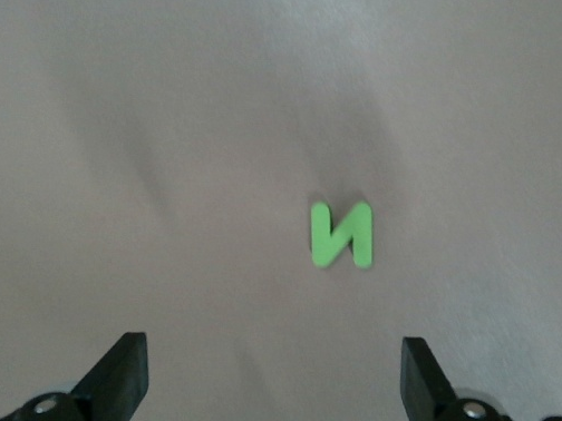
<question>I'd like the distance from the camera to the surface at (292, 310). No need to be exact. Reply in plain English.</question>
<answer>Maybe 23 centimeters.</answer>
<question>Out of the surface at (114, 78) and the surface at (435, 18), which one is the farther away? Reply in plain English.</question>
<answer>Farther: the surface at (114, 78)</answer>
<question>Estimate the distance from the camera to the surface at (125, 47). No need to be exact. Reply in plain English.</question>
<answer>The surface at (125, 47) sits about 23 centimeters away.</answer>
